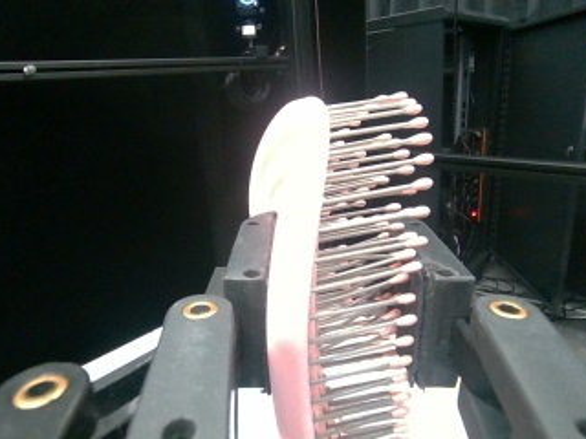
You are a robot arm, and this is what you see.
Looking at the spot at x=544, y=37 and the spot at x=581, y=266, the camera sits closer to the spot at x=544, y=37.
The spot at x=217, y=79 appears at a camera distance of 4.0 ft.
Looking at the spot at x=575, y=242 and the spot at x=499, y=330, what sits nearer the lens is the spot at x=499, y=330.
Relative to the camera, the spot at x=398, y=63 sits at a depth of 4.5 ft.
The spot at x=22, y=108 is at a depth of 3.0 ft.
